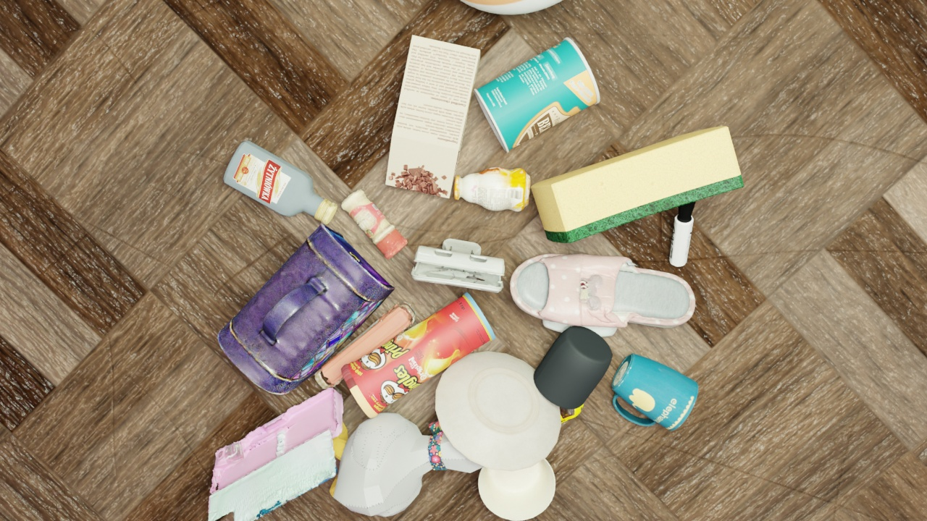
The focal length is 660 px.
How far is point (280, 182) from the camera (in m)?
0.952
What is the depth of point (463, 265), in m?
0.896
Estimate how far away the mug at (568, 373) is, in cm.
97.6
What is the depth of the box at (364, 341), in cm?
100.7
